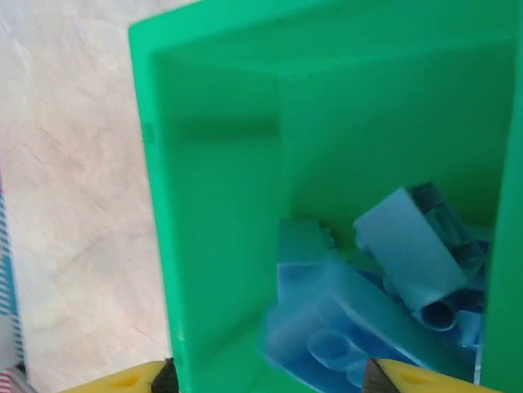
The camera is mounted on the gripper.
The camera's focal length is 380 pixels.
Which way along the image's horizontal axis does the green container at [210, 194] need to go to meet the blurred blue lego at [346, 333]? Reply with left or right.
Right

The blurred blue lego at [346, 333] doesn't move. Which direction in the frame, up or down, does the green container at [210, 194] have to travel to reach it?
Down

